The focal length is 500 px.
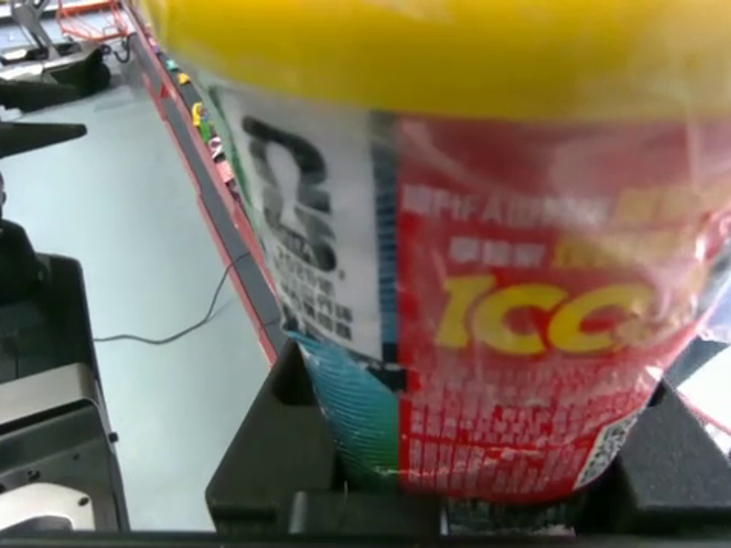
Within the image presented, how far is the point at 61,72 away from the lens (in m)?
2.960

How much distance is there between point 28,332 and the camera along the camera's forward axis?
54.2 cm

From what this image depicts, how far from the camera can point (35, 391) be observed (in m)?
0.486

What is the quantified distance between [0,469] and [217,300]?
1.260m

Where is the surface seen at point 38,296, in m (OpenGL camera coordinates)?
(-0.356, -0.024, -0.574)

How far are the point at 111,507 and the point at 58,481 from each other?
56 millimetres

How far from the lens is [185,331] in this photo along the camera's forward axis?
5.334 ft

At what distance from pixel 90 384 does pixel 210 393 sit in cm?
99.4

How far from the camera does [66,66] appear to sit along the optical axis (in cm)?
295.8

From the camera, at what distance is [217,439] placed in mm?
1353

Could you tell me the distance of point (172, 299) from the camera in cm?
173.3

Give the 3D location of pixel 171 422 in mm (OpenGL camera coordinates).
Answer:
(-524, -405, -1400)

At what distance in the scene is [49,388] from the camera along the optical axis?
48.8 cm

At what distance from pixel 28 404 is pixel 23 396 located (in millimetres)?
11

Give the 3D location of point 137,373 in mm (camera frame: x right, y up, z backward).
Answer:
(-668, -296, -1528)

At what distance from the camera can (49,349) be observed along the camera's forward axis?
0.529m
